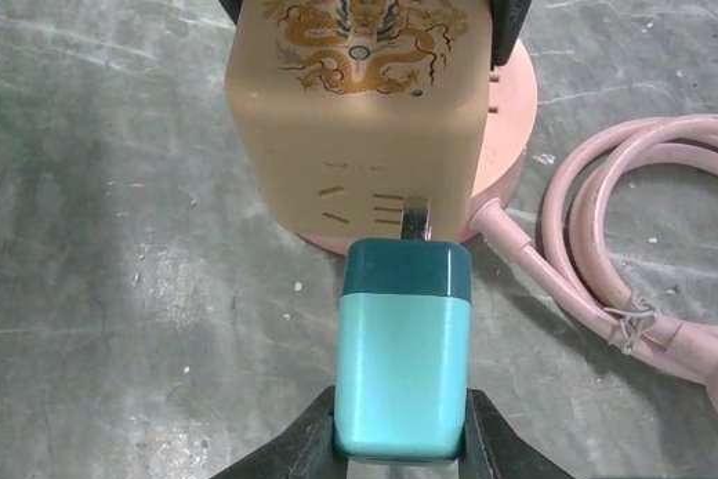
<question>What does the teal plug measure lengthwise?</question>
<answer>1.8 inches</answer>
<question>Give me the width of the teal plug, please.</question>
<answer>1.0 inches</answer>
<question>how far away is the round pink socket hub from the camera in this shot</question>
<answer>7.8 inches</answer>
